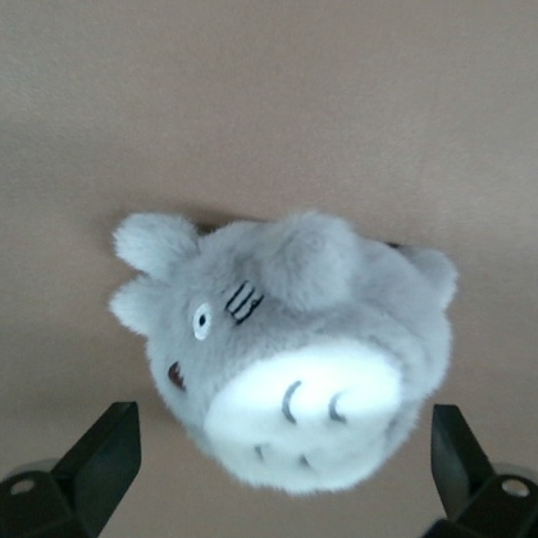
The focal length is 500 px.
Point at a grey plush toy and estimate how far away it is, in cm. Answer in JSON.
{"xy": [287, 349], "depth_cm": 11.9}
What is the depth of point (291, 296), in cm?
12.5
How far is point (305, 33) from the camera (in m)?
0.179
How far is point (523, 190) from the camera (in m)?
0.208
